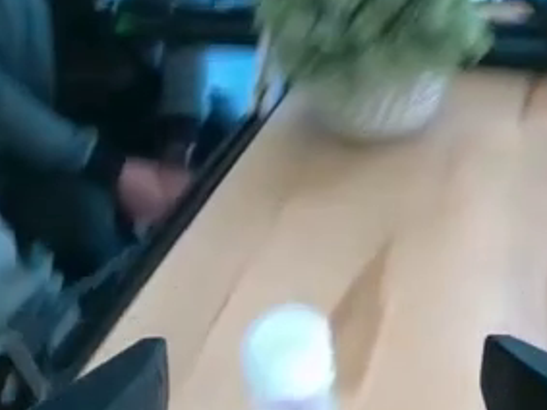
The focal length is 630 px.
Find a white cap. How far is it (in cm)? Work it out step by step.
Location: (287, 349)
Edges: (287, 304), (287, 397)
Span in pixels = 397 - 304 = 93 px
True span: about 3.5 cm
Depth = focal length * true span / span in pixels = 630 * 3.5 / 93 = 23.7 cm
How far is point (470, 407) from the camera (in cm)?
27.7
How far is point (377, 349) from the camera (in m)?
0.306
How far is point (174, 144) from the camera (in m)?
1.001
